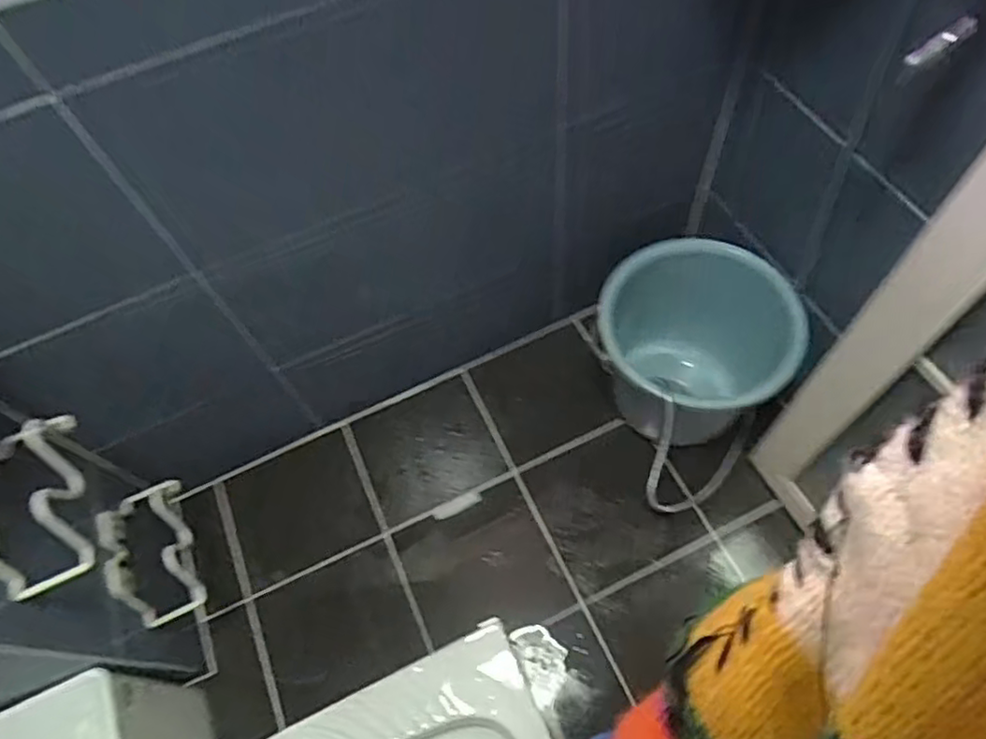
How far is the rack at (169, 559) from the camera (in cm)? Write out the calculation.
Edges: (133, 494), (165, 624)
True span ≈ 23.8 cm
Span in the image = √((165 − 133)² + (624 − 494)²) = 134 px
Focal length ≈ 630 px
Depth = focal length × true span ÷ span in the image = 630 × 23.8 ÷ 134 = 111.9 cm
